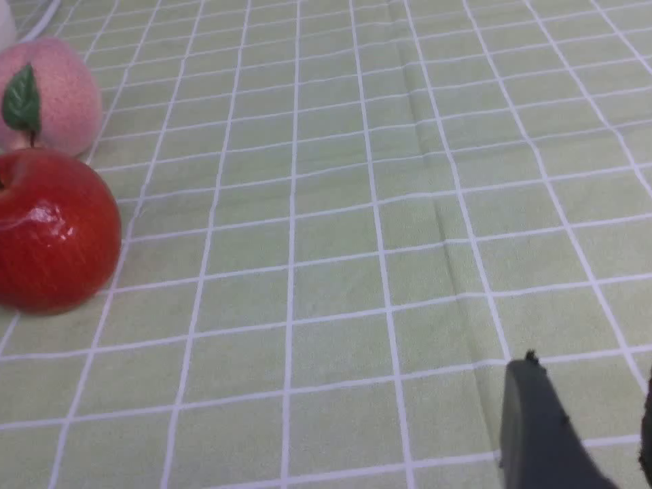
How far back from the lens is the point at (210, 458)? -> 24.8 cm
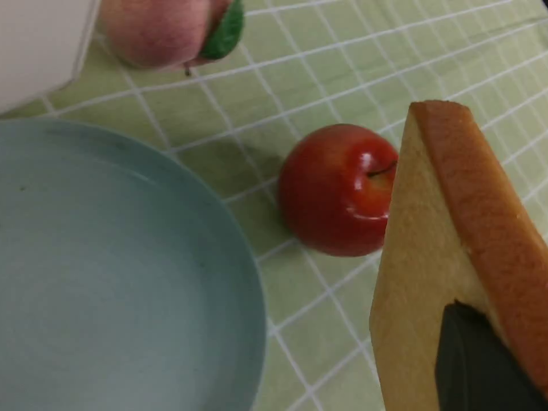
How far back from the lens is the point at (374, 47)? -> 46.1 cm
